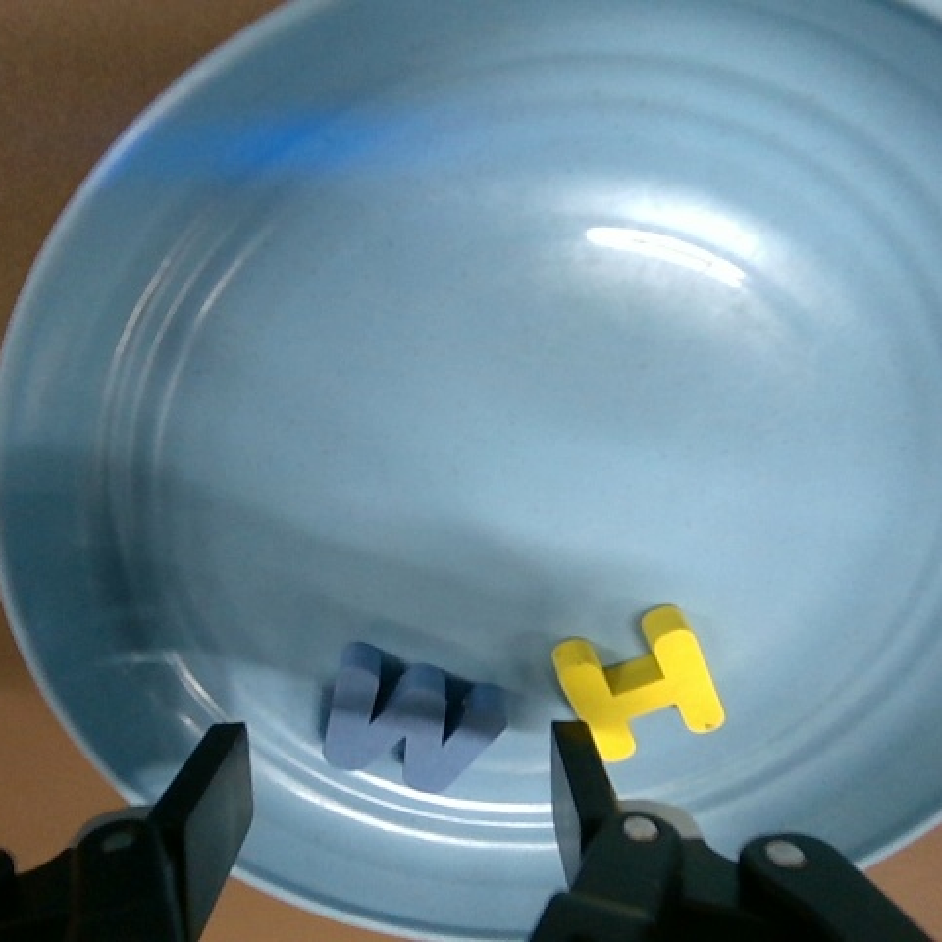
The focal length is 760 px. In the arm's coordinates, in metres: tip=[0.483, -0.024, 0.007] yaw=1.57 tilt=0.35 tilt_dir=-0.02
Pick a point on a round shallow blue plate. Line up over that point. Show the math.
Round shallow blue plate: pixel (466, 334)
Where the gripper would land: (400, 745)
Offset right in the picture ≈ 0.014 m
Offset up in the picture ≈ 0.090 m
Picture right, in the arm's axes = (cos(yaw), sin(yaw)) = (cos(1.57), sin(1.57)) = (0.001, 1.000)
Picture up, in the arm's axes = (-sin(yaw), cos(yaw)) = (-1.000, 0.001)
Move = offset right × picture right + offset up × picture up = 0.014 × (0.001, 1.000) + 0.090 × (-1.000, 0.001) = (-0.090, 0.014) m
New position = tip + move = (0.483, -0.024) + (-0.090, 0.014) = (0.393, -0.010) m
Distance to move = √((-0.090)² + 0.014²) = 0.091 m
Lined up before moving (within 0.02 m)? 0.091 ≥ 0.02, so no
